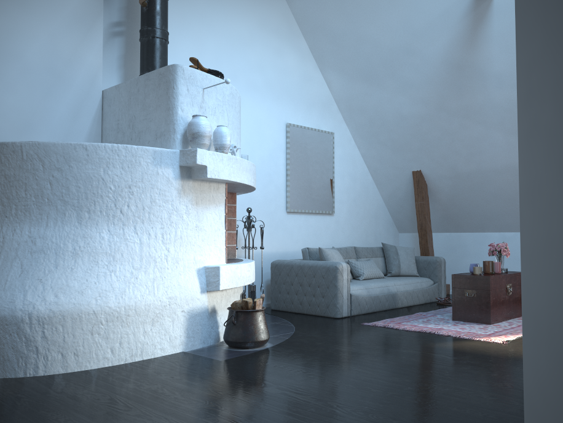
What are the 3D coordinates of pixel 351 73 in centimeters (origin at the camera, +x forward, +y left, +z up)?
(756, -97, 191)

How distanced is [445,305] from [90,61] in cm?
509

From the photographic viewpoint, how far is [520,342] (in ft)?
15.1

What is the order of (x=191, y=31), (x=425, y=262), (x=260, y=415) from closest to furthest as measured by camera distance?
1. (x=260, y=415)
2. (x=191, y=31)
3. (x=425, y=262)

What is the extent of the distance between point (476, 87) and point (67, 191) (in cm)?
495

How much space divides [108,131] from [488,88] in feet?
14.5

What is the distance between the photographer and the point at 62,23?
16.5ft

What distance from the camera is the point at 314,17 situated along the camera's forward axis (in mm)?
7301

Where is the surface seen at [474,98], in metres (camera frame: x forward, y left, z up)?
(6.75, -2.41, 1.41)

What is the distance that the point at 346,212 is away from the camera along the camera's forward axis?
321 inches

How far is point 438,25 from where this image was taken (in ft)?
21.0

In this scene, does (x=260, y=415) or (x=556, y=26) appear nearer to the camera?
(x=556, y=26)

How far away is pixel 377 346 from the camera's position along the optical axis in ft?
14.6

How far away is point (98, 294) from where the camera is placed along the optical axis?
3803 millimetres

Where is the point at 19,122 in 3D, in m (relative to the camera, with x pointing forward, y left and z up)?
(4.73, 2.25, 0.77)

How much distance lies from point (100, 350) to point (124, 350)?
0.59 ft

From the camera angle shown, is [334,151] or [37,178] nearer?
[37,178]

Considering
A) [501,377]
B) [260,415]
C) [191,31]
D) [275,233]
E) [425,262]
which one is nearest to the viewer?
[260,415]

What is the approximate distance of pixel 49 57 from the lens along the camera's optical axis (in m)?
4.92

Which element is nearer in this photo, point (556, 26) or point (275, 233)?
point (556, 26)

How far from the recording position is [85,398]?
305 centimetres

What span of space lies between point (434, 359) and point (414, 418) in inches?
53.8

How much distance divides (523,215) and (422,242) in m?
7.43
